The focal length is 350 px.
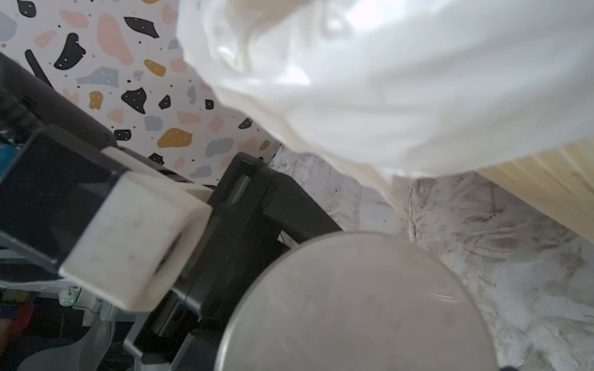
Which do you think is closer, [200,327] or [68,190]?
[68,190]

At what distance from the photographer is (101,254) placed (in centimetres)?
9.1

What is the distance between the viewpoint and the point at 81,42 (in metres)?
0.607

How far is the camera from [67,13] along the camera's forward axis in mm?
585

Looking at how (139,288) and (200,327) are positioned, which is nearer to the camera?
(139,288)

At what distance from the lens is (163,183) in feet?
0.335

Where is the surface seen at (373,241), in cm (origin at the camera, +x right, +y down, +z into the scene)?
(1.9, 1.2, 8.2)

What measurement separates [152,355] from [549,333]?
0.902 ft

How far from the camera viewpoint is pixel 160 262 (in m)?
0.095

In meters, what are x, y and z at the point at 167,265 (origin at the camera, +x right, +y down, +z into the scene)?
(-0.033, 0.019, 0.097)

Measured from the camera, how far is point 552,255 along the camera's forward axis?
26.1cm

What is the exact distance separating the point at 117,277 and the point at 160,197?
0.80 inches

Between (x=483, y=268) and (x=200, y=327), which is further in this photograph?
(x=483, y=268)

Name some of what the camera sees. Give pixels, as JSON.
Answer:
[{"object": "round white lid", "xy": [357, 365]}]

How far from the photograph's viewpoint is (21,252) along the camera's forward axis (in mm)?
93

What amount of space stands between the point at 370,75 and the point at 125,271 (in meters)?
0.078

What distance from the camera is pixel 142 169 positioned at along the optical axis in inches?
4.97

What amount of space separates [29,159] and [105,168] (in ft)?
0.057
